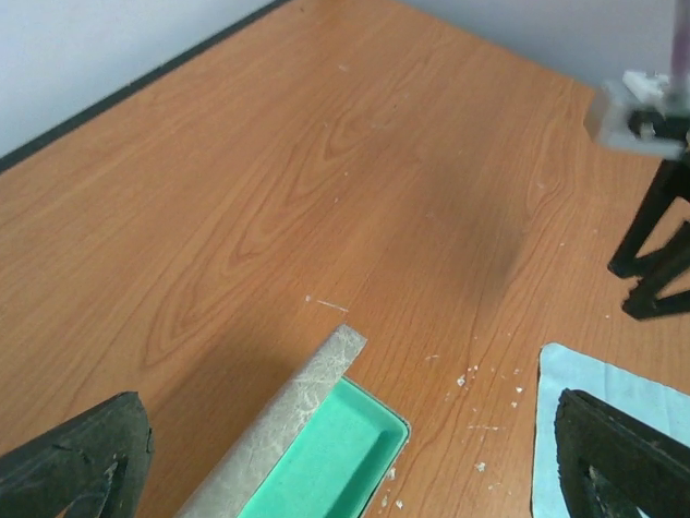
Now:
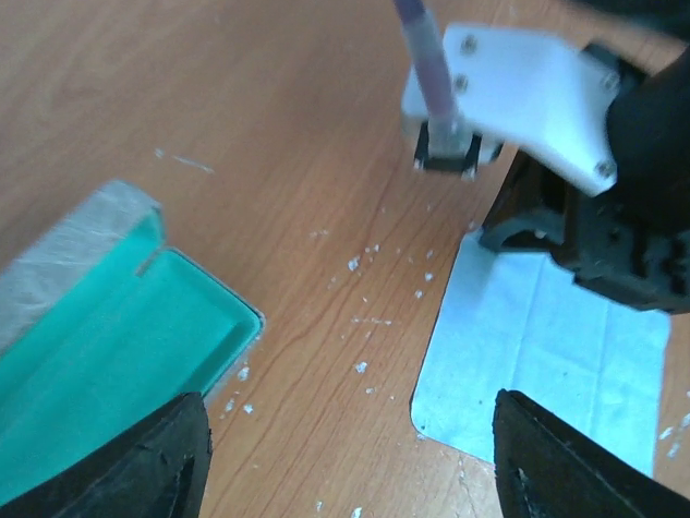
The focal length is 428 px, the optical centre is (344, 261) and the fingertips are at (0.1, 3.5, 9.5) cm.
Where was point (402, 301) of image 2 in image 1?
[502, 410]
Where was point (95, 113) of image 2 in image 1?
[260, 270]
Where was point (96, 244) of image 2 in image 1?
[337, 368]
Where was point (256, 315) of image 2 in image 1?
[403, 423]
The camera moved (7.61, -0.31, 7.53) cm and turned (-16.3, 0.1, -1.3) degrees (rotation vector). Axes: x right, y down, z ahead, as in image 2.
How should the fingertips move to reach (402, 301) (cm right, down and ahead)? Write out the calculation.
Match in image 1: (502, 410)
Lens distortion: small
With the camera's turn undone = (502, 410) rotated by (16.3, -0.1, 1.3) degrees = (491, 286)
Shift in x = 491 − 402 = 89 px
Pixels from centre = 491 − 344 = 147 px
Depth = (focal length × move right − pixels from centre × move ahead) / shift = (428 × 7.61 − 147 × 7.53) / 89 = (3257.08 − 1106.91) / 89 = 2150.17 / 89 = 24.2 cm
Right of the camera = (x − centre x) × depth / focal length = (402 − 344) × 24.2 / 428 = 3.3 cm
Down from the camera = (y − centre y) × depth / focal length = (301 − 261) × 24.2 / 428 = 2.3 cm
Offset = (right, down, depth) − fingertips = (3.3, 2.3, 24.2) − (0.1, 3.5, 9.5) = (3.2, -1.2, 14.7) cm
Between the fingers? no
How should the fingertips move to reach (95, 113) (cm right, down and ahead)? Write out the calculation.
Match in image 1: (260, 270)
Lens distortion: small
With the camera's turn undone = (260, 270) rotated by (16.3, -0.1, 1.3) degrees = (257, 144)
Shift in x = 257 − 95 = 162 px
Pixels from centre = 257 − 344 = -87 px
Depth = (focal length × move right − pixels from centre × move ahead) / shift = (428 × 7.61 − (-87) × 7.53) / 162 = (3257.08 − (-655.11)) / 162 = 3912.19 / 162 = 24.1 cm
Right of the camera ≈ -14.2 cm
Down from the camera ≈ -8.5 cm
Offset = (right, down, depth) − fingertips = (-14.2, -8.5, 24.1) − (0.1, 3.5, 9.5) = (-14.3, -12.0, 14.6) cm
Between the fingers? no
